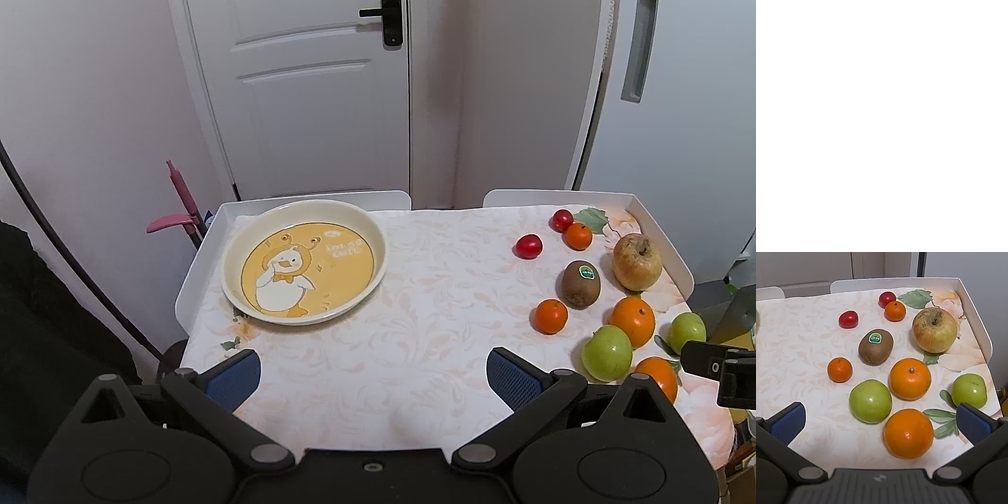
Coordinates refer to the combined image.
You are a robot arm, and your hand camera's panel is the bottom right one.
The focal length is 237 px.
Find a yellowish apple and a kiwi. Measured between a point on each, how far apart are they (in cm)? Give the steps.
Yellowish apple: at (934, 330), depth ≈ 34.6 cm
Kiwi: at (875, 346), depth ≈ 35.2 cm
Difference in the image plane ≈ 9.2 cm
Depth difference = 35.2 - 34.6 = 0.6 cm
Total distance = sqrt(difference in the image plane^2 + depth difference^2) = sqrt(9.2^2 + 0.6^2) = 9.2 cm
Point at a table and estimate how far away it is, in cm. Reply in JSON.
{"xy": [788, 350], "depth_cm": 39.1}
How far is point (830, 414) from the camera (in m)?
0.317
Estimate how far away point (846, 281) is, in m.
0.463
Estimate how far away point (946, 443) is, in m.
0.286
